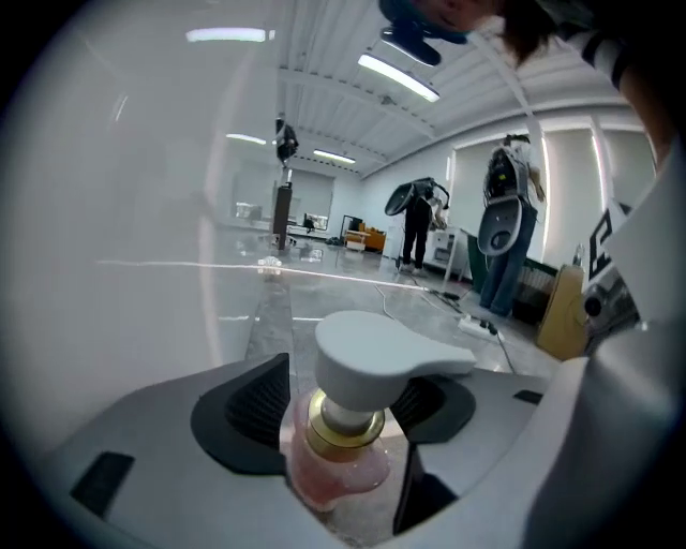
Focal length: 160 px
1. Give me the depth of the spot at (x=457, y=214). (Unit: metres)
approximately 2.46 metres
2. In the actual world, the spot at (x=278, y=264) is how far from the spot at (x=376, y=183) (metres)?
approximately 4.93 metres
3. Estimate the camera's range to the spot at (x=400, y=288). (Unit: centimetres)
approximately 114 centimetres
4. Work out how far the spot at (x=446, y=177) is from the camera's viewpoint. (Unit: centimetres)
approximately 256 centimetres
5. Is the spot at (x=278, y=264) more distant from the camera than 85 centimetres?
yes
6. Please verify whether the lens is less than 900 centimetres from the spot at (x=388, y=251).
yes
